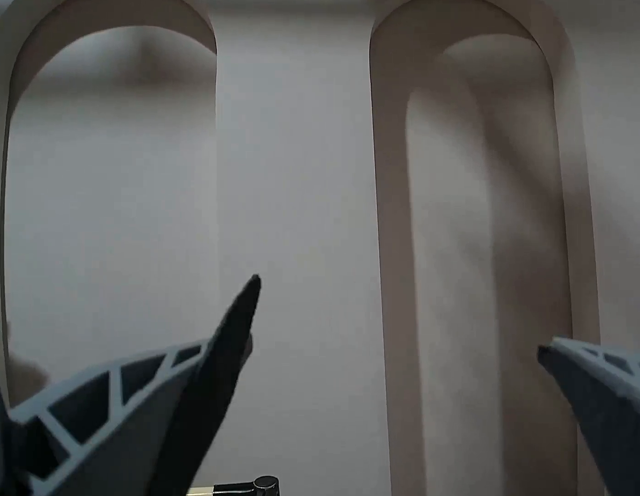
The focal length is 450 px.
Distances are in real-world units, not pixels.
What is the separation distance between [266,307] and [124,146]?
2.498 feet

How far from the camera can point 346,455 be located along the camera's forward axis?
1.419 meters

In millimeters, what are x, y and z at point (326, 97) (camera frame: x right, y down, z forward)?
(10, -488, 1435)

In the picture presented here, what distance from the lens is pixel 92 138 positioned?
158.9 cm

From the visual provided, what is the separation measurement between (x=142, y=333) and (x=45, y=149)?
2.393 ft

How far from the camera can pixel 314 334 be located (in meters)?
1.422

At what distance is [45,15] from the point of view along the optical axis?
5.178ft

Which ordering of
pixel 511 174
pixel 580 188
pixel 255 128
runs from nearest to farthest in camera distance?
pixel 255 128
pixel 580 188
pixel 511 174

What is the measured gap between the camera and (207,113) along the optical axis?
160.5 centimetres

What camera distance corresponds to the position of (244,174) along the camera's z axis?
142.1 centimetres

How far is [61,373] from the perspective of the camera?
1.572m

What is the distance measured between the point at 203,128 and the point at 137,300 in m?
0.631

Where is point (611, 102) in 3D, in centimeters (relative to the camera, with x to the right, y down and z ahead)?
(109.7, -55.0, 147.8)

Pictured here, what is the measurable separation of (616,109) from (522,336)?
3.144 feet

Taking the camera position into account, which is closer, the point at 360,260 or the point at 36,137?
the point at 360,260

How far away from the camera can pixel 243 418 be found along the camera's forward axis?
1411 millimetres

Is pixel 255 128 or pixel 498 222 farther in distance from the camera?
pixel 498 222

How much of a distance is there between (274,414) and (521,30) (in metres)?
1.740

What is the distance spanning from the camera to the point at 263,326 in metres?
1.417

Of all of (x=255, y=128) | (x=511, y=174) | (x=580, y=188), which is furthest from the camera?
(x=511, y=174)

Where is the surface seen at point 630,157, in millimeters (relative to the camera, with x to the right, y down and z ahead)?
(1164, -335, 1473)

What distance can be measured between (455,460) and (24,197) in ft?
5.966
